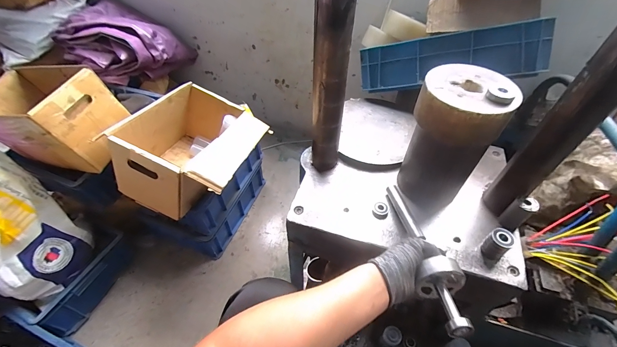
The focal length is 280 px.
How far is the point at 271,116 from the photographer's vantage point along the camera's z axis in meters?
1.38

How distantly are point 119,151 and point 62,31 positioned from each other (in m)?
0.69

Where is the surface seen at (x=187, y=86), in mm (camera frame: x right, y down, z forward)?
(-352, -254, 821)

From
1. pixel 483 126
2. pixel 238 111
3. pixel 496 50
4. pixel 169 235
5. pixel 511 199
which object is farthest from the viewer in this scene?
pixel 169 235

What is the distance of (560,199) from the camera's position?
65.8cm

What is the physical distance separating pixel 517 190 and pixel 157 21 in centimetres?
141.8

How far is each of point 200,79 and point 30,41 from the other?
0.56 meters

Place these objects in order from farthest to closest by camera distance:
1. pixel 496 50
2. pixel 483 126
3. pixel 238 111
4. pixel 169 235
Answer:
pixel 169 235 > pixel 238 111 > pixel 496 50 > pixel 483 126

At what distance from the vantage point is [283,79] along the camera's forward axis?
1245 millimetres

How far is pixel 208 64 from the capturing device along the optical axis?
127.5 cm

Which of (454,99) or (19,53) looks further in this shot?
(19,53)

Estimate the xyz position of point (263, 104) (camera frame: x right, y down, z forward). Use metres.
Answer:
(-0.214, -0.330, 1.343)

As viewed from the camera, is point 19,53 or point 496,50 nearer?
point 496,50

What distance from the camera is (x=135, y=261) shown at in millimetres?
942

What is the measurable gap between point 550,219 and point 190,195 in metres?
0.88

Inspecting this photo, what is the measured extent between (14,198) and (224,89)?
859mm

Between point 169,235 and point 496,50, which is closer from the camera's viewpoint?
point 496,50

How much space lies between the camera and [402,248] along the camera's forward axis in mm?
438

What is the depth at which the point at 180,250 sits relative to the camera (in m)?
0.98

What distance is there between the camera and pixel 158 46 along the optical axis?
3.277 ft

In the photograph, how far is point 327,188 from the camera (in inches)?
25.71

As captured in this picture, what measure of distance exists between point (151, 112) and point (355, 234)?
587 millimetres

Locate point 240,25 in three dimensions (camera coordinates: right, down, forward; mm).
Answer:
(-271, -594, 1127)
